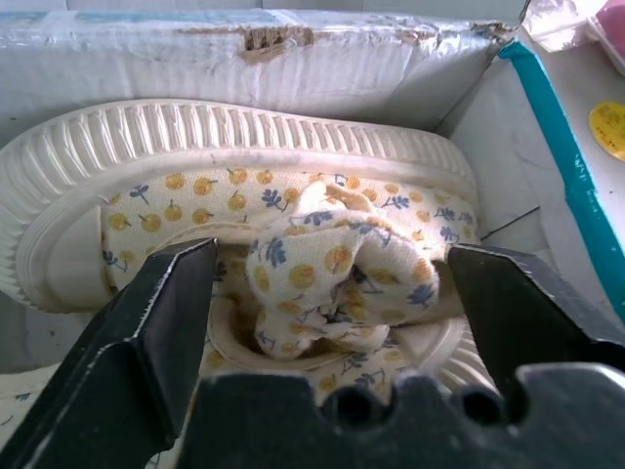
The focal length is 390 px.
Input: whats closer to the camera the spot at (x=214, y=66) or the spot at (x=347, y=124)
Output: The spot at (x=214, y=66).
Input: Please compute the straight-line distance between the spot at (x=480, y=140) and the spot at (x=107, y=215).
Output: 137 millimeters.
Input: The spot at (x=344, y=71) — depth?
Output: 127 millimeters.
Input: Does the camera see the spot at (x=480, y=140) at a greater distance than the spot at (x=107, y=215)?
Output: Yes.
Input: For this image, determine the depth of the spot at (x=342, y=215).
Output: 83 millimeters.
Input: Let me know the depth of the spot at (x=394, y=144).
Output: 139 millimeters.
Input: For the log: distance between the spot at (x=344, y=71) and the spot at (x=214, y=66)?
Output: 42 millimeters.
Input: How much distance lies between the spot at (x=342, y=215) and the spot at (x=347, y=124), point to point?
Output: 64 millimeters.
